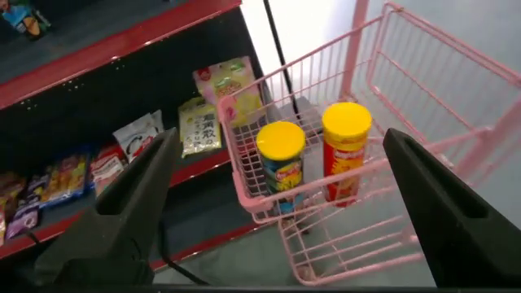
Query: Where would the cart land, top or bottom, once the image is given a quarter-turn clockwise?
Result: bottom
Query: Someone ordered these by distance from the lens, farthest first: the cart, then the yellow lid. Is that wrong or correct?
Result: correct
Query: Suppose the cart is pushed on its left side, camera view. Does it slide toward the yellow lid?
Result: no
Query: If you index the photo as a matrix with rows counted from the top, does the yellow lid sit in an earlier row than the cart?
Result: no
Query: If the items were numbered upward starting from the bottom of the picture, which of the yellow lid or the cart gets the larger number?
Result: the cart
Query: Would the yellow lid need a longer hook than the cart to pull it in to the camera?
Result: no
